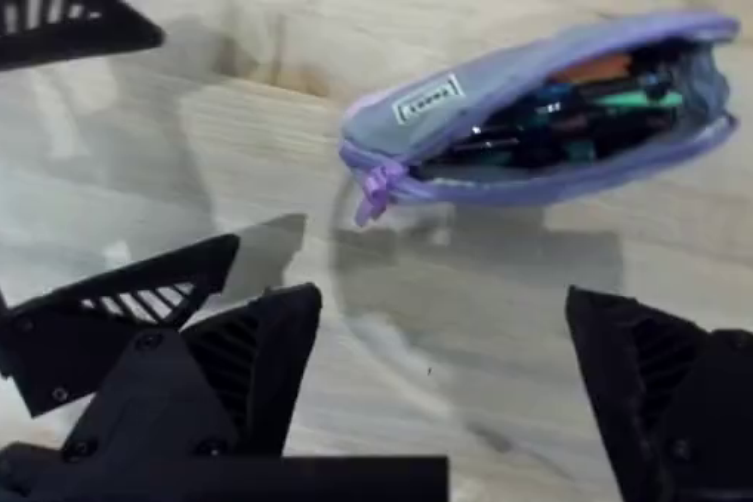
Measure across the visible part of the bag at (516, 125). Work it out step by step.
Actual size ≈ 21.4 cm
Endpoints: (347, 164), (722, 78)
Apparent size = √((722 − 347)² + (164 − 78)²) = 385 px
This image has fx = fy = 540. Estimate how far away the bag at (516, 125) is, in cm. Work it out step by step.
Depth = focal length × actual size / apparent size = 540 × 21.4 / 385 = 30.0 cm
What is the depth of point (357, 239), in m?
0.371
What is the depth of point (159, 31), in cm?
24.2
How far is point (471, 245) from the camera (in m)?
0.371
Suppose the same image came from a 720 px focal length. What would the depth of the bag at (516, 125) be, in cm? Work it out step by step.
Depth = focal length × actual size / apparent size = 720 × 21.4 / 385 = 40.0 cm
